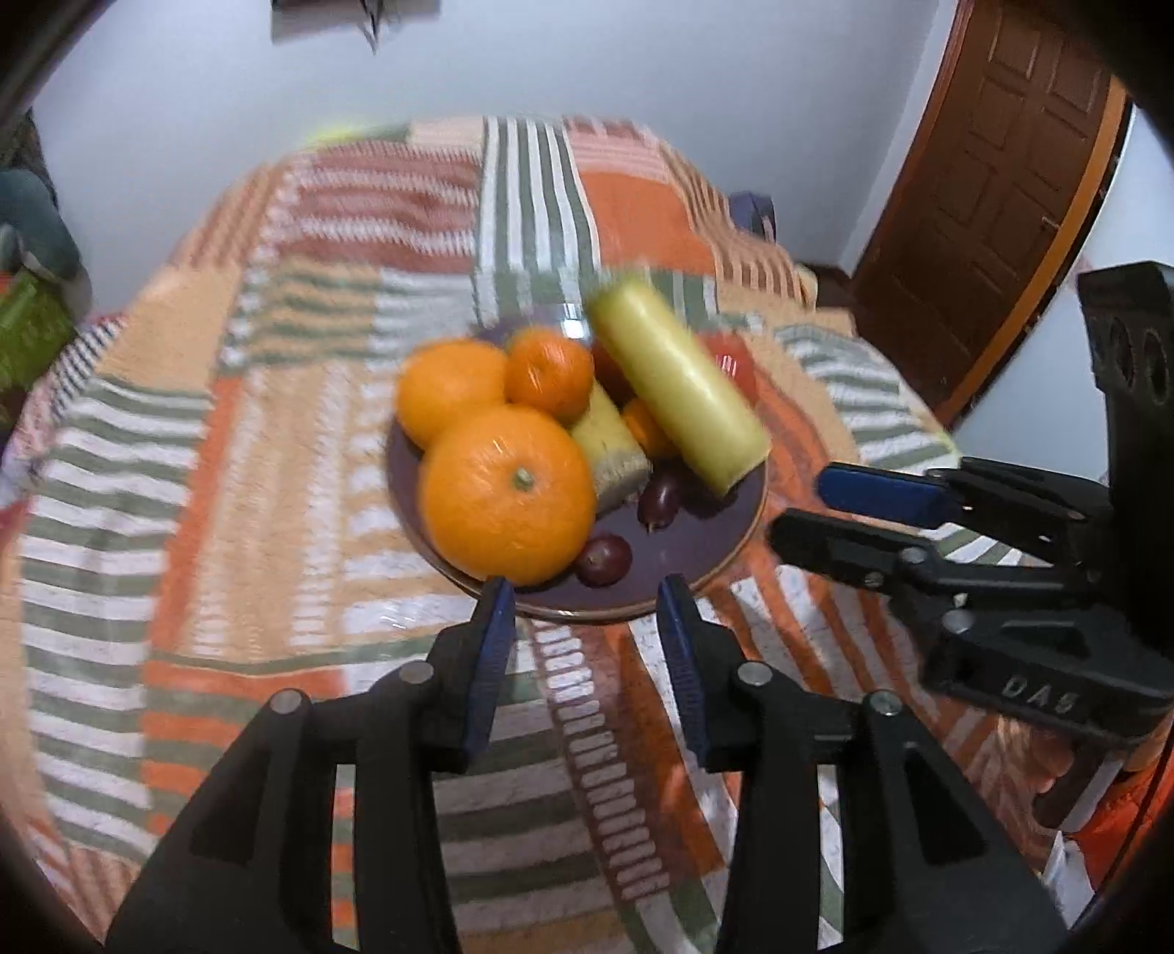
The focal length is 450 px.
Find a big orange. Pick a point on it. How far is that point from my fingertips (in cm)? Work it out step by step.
Where the fingertips would meet: pixel (587, 590), depth ≈ 13.1 cm
Big orange: pixel (507, 492), depth ≈ 14.4 cm
Ahead = object depth − fingertip depth = 14.4 − 13.1 = 1.3 cm
Right of the fingertips ≈ -2.6 cm
Down from the fingertips ≈ -2.9 cm
Total distance = √(ahead² + right² + down²) = √(1.3² + (-2.6)² + (-2.9)²) = 4.1 cm
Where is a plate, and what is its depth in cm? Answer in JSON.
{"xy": [695, 548], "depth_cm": 19.1}
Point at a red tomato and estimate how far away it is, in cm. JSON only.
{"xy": [727, 349], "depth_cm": 21.5}
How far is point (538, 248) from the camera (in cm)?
34.8
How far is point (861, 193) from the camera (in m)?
1.427
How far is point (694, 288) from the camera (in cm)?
37.5
